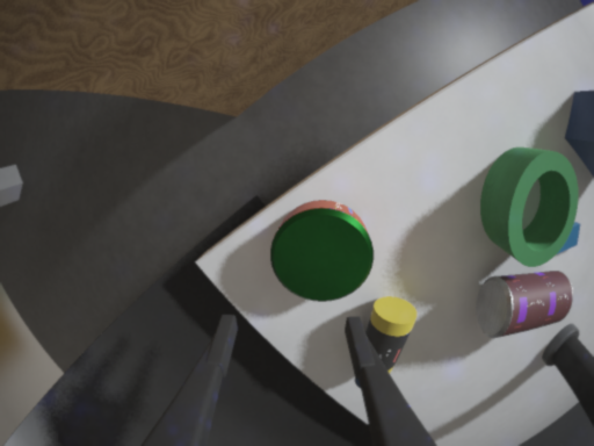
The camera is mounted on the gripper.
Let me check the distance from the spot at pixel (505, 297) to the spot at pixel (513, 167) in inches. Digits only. 5
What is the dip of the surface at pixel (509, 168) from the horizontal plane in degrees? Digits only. 90
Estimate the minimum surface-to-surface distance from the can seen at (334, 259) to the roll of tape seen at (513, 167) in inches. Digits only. 5
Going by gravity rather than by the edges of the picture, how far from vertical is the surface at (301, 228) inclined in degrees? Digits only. 90
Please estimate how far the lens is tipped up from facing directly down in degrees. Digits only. 19
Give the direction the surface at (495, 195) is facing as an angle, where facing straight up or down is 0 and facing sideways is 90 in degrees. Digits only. 90
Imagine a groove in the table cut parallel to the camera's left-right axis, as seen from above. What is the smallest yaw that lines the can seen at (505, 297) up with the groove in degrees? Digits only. 0
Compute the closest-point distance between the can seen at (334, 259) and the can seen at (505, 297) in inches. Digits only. 6
